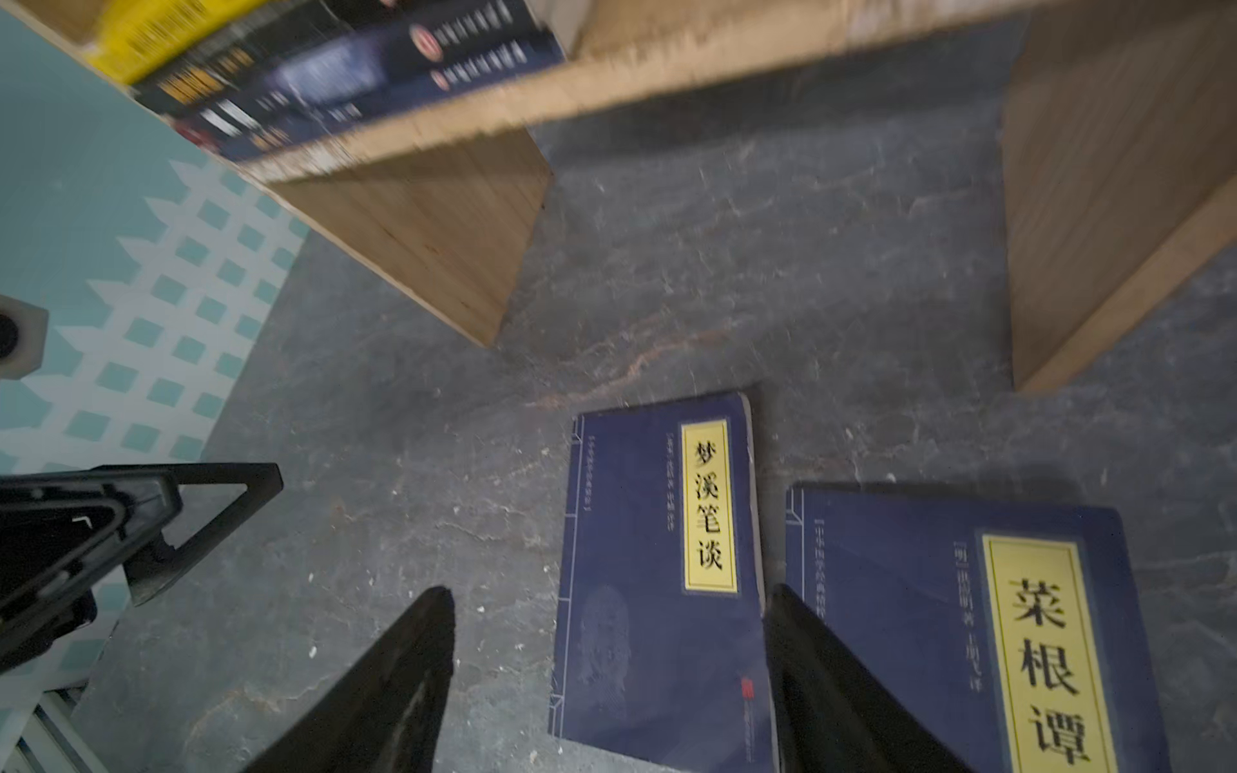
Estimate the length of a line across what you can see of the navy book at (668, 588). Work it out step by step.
True size: about 12.9 cm
Opposite edges: (559, 597), (762, 581)
Size in the image = sqrt((762 - 559)^2 + (597 - 581)^2) = 204 px
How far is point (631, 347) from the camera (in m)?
0.344
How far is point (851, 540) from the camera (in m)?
0.228
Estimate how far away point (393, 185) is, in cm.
30.3
